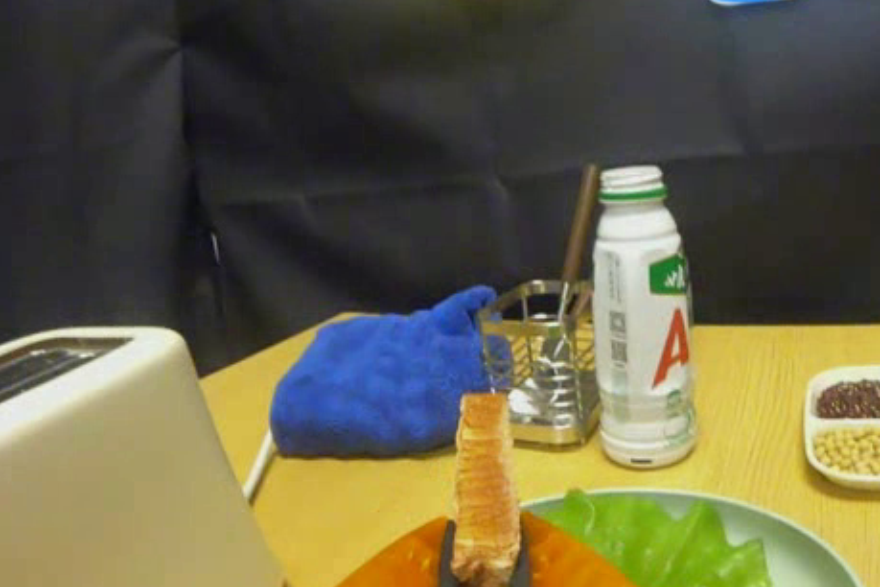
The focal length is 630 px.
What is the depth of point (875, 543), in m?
0.249
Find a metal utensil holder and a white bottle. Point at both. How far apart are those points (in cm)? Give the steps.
Metal utensil holder: at (535, 321), depth ≈ 41.8 cm
White bottle: at (637, 258), depth ≈ 34.4 cm
Offset in the image plane ≈ 6.9 cm
Depth offset = 41.8 − 34.4 = 7.4 cm
Total distance = √(offset in the image plane² + depth offset²) = √(6.9² + 7.4²) = 10.1 cm
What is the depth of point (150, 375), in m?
0.208
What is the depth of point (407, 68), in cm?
77.1
